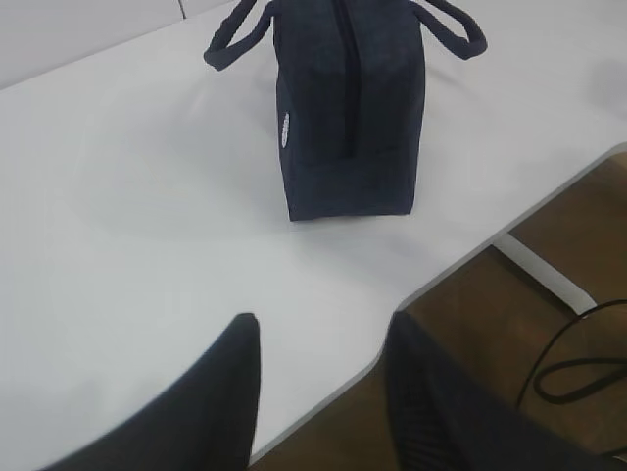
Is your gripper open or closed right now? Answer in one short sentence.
My gripper is open.
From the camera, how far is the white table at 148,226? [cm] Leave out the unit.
52.9
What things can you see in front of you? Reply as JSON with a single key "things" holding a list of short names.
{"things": ["dark fabric item with straps", "white table", "brown floor", "black cable", "gripper fingers"]}
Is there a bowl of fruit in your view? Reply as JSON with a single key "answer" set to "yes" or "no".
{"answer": "no"}
